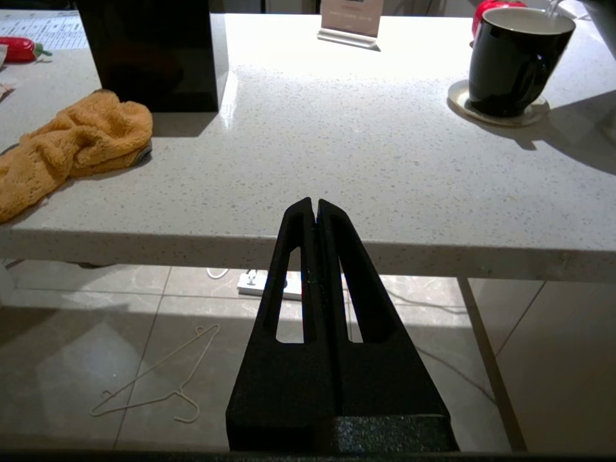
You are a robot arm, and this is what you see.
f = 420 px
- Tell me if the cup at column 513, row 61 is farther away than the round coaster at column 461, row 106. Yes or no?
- no
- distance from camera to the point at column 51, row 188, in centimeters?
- 38.4 cm from the camera.
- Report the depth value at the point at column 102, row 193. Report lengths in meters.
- 0.392 m, roughly.
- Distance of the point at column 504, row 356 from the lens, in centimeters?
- 133.9 cm or so.
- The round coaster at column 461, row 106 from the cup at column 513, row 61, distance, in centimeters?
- Around 8.5 cm, point to point.
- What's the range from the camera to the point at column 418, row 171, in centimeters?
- The camera is 44.3 cm from the point at column 418, row 171.
